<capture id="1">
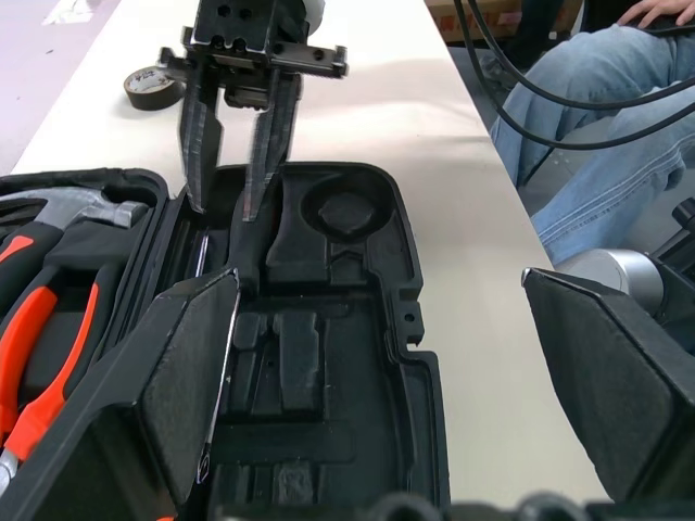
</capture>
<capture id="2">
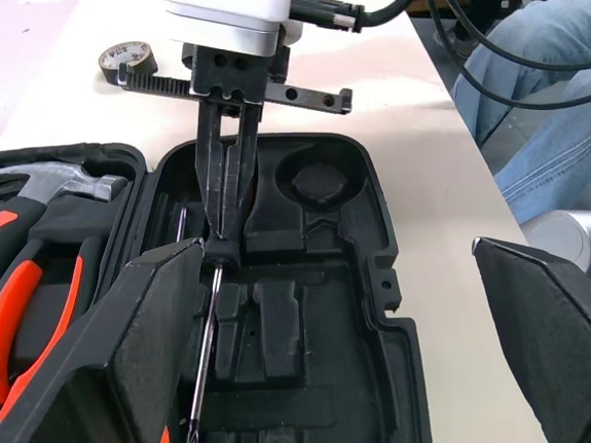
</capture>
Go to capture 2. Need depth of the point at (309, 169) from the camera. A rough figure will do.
27 cm

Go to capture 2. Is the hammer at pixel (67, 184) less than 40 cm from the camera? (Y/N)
Y

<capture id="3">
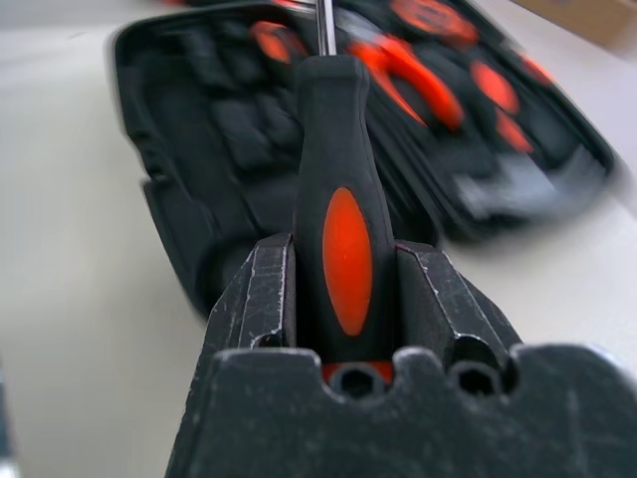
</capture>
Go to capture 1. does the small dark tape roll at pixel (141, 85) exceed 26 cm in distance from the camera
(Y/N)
Y

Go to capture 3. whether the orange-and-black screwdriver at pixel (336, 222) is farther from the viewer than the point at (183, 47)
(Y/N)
N

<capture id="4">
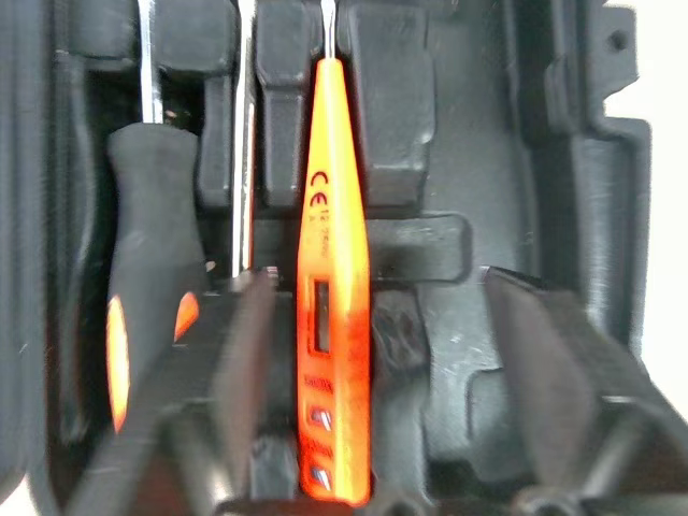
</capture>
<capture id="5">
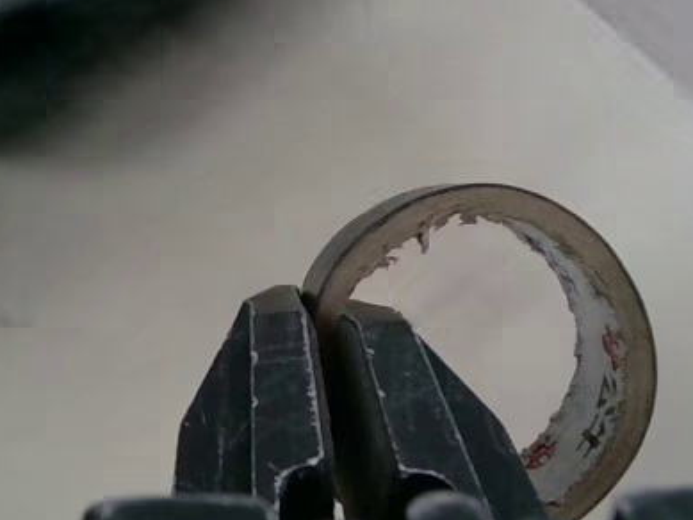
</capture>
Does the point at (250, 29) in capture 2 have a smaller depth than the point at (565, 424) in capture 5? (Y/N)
N

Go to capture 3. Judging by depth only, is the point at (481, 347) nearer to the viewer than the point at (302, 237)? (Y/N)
Y

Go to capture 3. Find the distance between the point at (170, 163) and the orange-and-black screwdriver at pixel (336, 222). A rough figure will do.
17 cm

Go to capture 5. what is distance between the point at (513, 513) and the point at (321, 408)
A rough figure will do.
2 cm

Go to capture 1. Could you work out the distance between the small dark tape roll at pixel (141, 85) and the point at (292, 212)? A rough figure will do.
25 cm

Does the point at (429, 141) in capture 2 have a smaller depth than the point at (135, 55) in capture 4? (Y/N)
N

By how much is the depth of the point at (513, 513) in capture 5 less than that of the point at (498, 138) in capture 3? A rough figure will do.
20 cm

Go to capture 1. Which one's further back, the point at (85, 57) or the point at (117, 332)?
the point at (85, 57)

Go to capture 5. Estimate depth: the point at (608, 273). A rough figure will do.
11 cm

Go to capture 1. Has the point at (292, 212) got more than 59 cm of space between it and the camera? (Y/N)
N

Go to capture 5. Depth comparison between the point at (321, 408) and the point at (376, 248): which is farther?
the point at (376, 248)

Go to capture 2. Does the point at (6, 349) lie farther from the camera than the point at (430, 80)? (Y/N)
N

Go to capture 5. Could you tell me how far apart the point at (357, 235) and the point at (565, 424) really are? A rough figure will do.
5 cm

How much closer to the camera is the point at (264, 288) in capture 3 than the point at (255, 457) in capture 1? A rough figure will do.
12 cm

